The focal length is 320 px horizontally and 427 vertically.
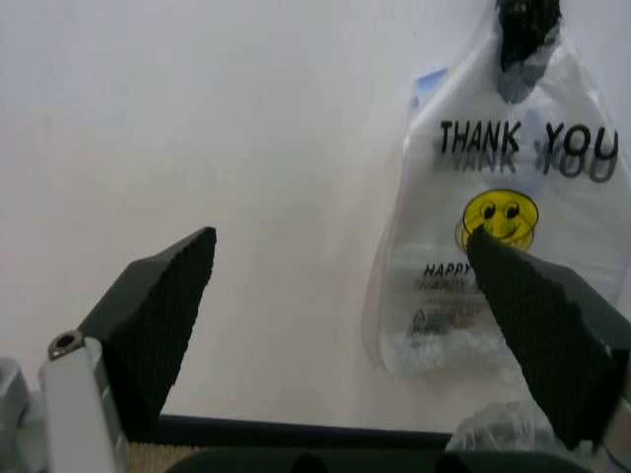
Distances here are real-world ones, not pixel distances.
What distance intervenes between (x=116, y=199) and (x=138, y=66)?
15.1 cm

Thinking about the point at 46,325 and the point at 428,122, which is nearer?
the point at 428,122

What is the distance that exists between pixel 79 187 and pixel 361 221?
422 mm

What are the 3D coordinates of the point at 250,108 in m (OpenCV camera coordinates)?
(-0.087, -0.133, 0.441)

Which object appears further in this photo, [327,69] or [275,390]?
[275,390]

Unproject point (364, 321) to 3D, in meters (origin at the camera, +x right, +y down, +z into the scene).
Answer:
(0.071, 0.089, 0.451)

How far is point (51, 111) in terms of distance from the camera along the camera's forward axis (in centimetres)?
44.1

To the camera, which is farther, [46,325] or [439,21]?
[46,325]

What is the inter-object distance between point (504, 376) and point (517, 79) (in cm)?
34.1

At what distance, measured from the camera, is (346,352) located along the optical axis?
54.7 centimetres

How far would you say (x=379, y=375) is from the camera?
561mm

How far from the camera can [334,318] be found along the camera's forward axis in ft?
1.74

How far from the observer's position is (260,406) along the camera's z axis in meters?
0.58

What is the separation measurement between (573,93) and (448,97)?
0.17 m

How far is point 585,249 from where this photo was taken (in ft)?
1.42

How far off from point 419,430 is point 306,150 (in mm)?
442

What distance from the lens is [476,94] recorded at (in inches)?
15.72

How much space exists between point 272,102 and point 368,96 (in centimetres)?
13.1

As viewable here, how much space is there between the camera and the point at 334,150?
1.497 ft

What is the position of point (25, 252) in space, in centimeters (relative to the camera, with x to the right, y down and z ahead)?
(-45.5, 1.9, 49.8)

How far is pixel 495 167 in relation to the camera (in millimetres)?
435
